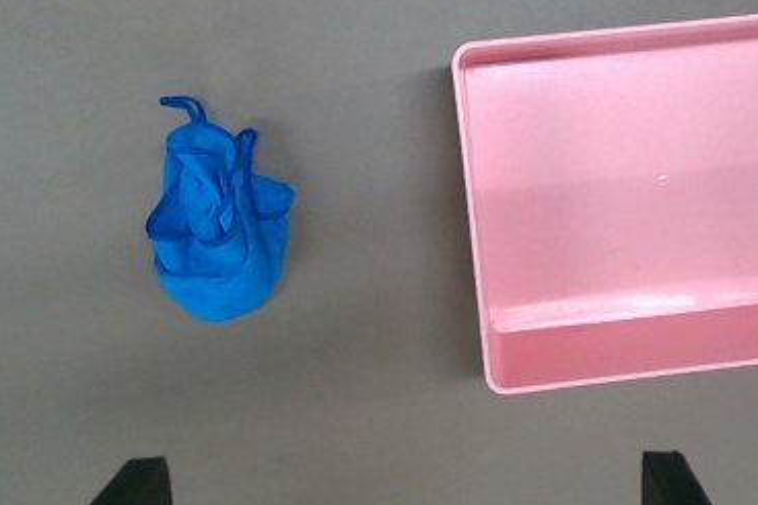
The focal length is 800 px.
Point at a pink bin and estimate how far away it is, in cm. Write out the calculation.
Pixel: (705, 194)
Endpoints: (689, 22), (723, 365)
Apparent size = √((723 − 689)² + (365 − 22)²) = 345 px
Physical size ≈ 25.3 cm
Distance = focal length × physical size / apparent size = 800 × 25.3 / 345 = 58.7 cm
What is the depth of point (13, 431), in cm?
64.7
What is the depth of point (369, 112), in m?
0.622
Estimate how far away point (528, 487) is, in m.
0.666
